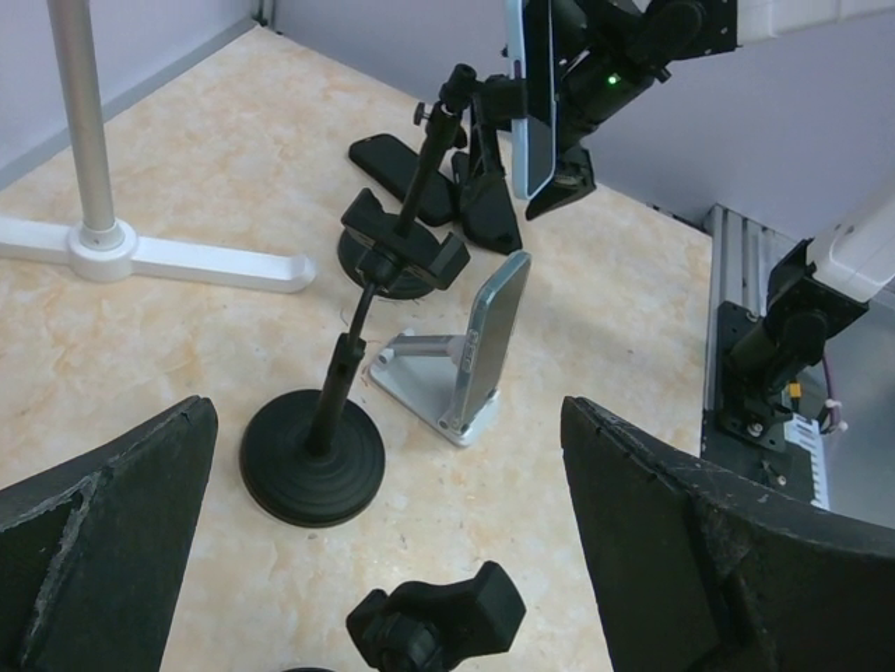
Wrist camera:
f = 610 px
<question>From the camera's view, does the phone add to the count of things on the gripper's right side?</question>
<answer>yes</answer>
<question>Would you disagree or agree that, from the camera's view, the phone is not on the gripper's right?</question>
<answer>disagree</answer>
